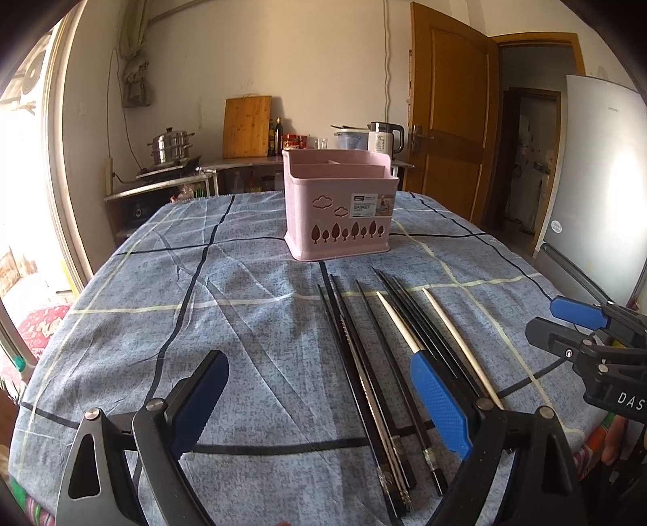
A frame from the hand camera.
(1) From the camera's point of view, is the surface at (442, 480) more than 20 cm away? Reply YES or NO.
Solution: NO
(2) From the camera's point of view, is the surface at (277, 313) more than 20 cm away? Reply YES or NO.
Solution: YES
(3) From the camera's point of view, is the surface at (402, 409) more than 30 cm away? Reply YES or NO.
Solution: NO
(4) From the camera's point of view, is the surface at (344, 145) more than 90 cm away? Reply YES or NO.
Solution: YES
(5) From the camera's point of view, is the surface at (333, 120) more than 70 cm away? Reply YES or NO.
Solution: YES
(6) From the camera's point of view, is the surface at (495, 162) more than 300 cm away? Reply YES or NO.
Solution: NO
